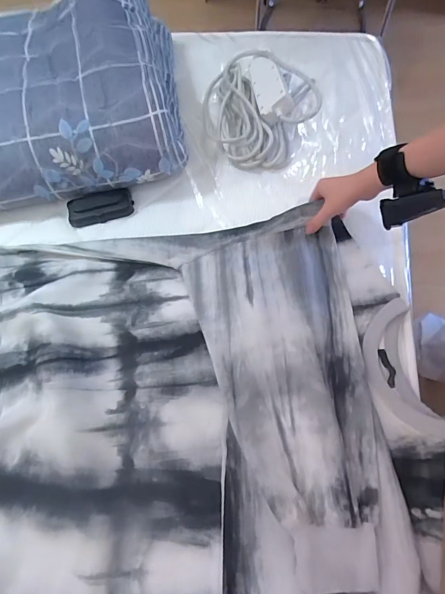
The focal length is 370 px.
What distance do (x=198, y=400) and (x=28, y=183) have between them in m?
0.43

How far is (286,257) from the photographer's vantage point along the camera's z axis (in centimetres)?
56.4

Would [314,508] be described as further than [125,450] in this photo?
No

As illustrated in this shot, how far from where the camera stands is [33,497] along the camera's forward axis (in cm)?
46.1

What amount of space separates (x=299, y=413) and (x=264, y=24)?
1893mm

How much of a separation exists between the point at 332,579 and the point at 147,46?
2.577ft

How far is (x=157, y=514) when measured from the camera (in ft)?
1.46

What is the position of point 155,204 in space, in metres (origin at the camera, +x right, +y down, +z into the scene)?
(-0.119, -0.164, 0.650)

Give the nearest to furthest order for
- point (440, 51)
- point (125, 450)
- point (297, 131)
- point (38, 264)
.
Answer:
point (125, 450) → point (38, 264) → point (297, 131) → point (440, 51)

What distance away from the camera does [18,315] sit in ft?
1.77

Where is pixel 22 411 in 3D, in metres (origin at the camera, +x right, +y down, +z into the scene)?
(-0.275, 0.158, 0.504)

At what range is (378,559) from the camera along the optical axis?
402 mm

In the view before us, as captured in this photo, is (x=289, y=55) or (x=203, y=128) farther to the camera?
(x=289, y=55)

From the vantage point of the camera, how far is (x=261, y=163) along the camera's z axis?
0.65m

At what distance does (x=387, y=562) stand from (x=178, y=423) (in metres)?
0.28

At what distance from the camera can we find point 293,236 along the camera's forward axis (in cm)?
58.0

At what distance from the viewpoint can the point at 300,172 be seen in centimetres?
67.2

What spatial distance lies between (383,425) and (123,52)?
667 millimetres

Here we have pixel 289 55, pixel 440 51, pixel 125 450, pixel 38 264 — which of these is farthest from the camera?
pixel 440 51

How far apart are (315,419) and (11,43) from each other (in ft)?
2.62

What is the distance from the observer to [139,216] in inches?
25.68

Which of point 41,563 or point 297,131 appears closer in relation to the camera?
point 41,563

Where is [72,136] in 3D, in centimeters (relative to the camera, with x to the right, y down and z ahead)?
(-22.8, -24.4, 55.5)
